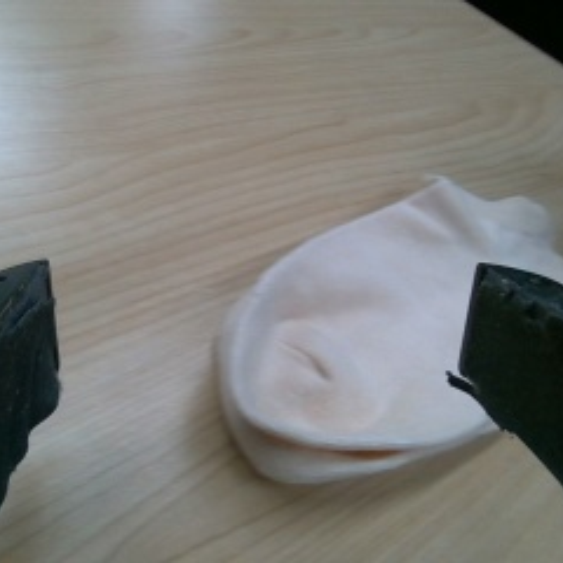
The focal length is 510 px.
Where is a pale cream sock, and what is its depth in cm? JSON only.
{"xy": [346, 407], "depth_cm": 14.7}
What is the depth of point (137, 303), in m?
0.159
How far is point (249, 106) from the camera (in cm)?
25.6
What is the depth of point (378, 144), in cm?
26.9
